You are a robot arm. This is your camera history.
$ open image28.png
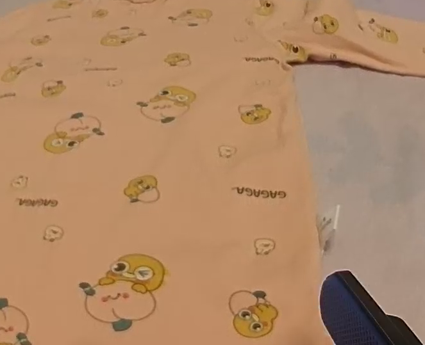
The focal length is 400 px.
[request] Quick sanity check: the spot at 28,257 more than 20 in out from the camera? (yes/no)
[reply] No
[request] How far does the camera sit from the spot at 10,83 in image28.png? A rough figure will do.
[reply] 13 in
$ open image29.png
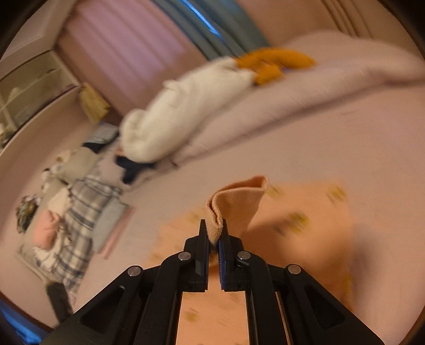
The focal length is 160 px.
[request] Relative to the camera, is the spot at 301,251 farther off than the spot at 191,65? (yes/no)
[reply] No
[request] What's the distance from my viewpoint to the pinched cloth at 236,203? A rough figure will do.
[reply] 5 in
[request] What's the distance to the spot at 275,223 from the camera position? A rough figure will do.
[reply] 8 in
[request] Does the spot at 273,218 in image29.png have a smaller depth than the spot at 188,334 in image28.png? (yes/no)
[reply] No
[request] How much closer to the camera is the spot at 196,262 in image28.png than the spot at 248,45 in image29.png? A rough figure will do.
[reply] 21 in
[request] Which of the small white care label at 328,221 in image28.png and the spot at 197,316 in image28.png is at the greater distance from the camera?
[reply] The small white care label at 328,221 in image28.png
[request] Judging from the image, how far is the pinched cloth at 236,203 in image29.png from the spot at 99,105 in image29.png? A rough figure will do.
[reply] 60 in
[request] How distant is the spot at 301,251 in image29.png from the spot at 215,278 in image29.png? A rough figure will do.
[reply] 5 in
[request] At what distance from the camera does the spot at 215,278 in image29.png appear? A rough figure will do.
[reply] 8 in
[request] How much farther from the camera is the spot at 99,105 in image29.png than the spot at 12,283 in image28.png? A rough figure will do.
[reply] 33 in
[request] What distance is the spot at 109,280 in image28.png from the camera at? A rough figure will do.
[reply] 8 in
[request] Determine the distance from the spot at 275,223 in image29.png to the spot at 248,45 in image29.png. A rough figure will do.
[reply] 43 in
